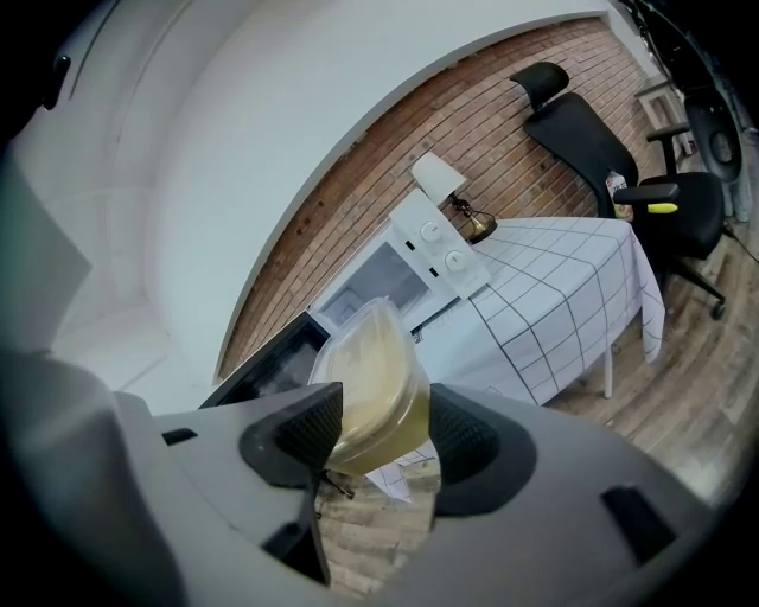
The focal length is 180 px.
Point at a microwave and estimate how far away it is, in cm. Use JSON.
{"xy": [415, 262], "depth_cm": 39.3}
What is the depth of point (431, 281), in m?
0.402
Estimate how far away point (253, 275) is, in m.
0.934
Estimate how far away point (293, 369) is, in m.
0.382
